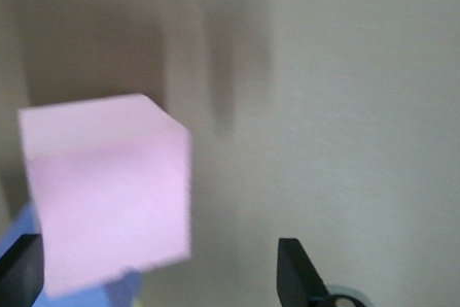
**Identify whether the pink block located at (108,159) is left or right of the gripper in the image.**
left

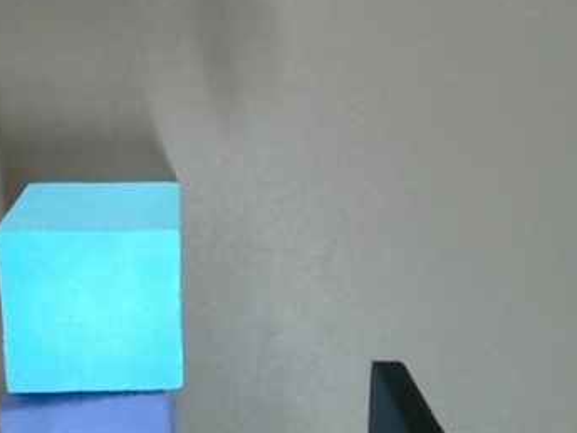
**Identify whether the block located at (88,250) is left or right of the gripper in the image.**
left

